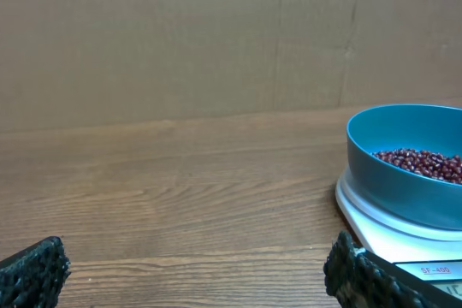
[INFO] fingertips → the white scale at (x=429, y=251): 27.1 cm
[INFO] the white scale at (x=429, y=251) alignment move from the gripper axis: 21.1 cm to the right and 12.1 cm down
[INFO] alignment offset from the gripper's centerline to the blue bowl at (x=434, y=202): 19.3 cm to the right and 6.4 cm down
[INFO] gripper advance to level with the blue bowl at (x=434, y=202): 11.7 cm
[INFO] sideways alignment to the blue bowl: 19.3 cm to the right
